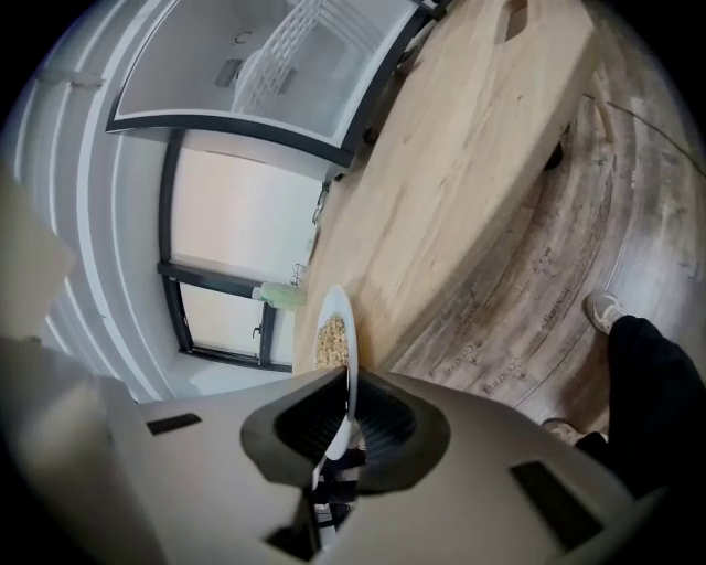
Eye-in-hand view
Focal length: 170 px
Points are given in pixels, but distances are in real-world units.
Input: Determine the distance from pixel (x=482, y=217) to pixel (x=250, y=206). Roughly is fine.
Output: Pixel (x=482, y=217) and pixel (x=250, y=206) are 111 cm apart.
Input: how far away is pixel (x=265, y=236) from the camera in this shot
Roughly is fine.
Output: Along the camera's viewing axis, pixel (x=265, y=236) is 95 cm out.
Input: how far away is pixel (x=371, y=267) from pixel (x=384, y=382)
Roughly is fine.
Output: The distance separating pixel (x=384, y=382) and pixel (x=371, y=267) is roughly 9 cm.
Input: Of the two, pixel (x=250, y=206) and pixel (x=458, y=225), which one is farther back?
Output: Between pixel (x=250, y=206) and pixel (x=458, y=225), the greater distance from the camera belongs to pixel (x=250, y=206).
